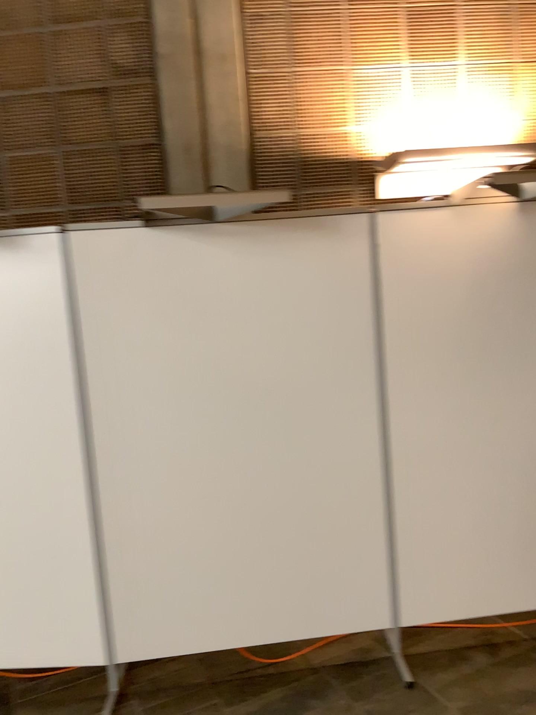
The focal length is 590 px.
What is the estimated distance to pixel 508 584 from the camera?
2.63 metres

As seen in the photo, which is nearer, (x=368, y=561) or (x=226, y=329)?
(x=226, y=329)

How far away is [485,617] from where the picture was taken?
9.00 feet

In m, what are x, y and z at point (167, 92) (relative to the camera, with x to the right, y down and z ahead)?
(-0.43, -1.12, 2.58)

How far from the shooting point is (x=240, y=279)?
7.89 ft

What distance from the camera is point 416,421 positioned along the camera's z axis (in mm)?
2531

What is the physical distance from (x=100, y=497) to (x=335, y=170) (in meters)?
1.73

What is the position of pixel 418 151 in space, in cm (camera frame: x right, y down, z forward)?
(62, -81, 241)

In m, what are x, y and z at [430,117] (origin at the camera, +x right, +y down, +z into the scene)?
(0.73, -1.04, 2.67)

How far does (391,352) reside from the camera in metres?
2.49

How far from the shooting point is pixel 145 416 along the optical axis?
2.42 m

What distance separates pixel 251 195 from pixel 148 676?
2089mm

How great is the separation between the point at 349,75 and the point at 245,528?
6.61ft

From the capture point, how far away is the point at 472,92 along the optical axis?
266 centimetres

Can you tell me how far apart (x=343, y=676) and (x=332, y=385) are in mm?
1243

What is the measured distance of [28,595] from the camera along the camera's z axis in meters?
2.52

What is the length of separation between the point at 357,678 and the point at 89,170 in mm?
2481

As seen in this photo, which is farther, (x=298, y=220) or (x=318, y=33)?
(x=318, y=33)

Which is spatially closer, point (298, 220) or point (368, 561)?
point (298, 220)

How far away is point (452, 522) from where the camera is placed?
259 cm

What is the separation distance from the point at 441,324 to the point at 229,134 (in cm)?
123
